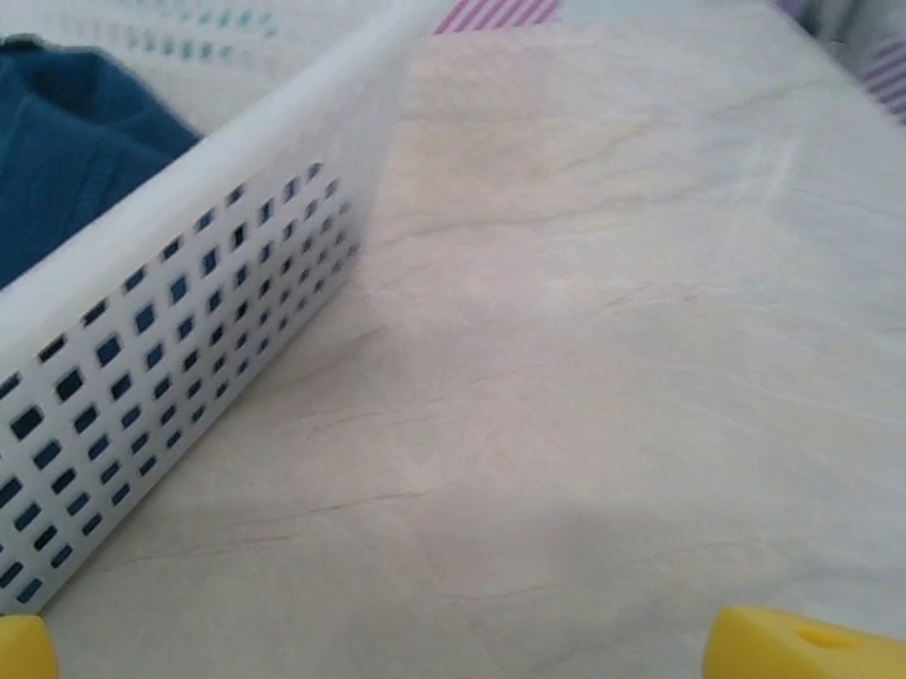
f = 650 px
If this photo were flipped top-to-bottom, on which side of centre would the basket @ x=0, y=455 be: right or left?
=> left
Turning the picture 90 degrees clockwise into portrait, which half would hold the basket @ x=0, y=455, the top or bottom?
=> top
